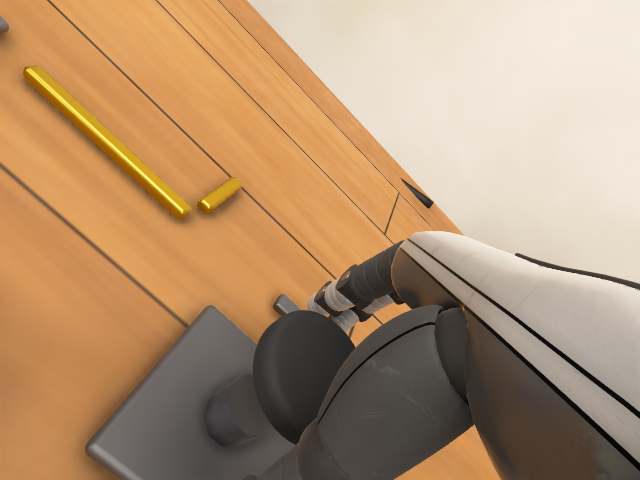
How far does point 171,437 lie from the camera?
0.526ft

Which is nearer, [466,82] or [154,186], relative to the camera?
[154,186]

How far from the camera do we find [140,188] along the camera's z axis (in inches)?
9.39

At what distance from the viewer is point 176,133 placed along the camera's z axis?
0.290 m

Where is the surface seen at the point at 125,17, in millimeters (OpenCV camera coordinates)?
(-177, -202, 328)

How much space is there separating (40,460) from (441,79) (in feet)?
2.532

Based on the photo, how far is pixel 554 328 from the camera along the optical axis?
6.1cm

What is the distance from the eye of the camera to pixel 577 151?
0.693 meters

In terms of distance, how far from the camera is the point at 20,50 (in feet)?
0.771

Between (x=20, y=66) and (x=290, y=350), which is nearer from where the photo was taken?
(x=290, y=350)

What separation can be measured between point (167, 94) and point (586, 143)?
73.7cm

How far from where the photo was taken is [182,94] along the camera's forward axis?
1.058ft

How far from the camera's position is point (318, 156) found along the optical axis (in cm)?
43.1

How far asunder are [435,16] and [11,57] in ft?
2.158

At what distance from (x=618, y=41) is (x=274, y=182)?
653 millimetres

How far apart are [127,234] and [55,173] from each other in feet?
0.167

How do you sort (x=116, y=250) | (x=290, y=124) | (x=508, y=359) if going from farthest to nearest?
1. (x=290, y=124)
2. (x=116, y=250)
3. (x=508, y=359)

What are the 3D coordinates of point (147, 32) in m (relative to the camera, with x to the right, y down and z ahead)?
(-0.161, -0.194, 0.338)

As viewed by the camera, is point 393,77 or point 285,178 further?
point 393,77

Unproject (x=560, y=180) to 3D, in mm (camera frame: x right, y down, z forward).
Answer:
(484, -120, 727)

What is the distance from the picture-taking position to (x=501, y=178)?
2.495ft

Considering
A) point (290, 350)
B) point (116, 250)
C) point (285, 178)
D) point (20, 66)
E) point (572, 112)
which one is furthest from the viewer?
point (572, 112)

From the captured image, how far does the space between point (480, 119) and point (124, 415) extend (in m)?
0.760
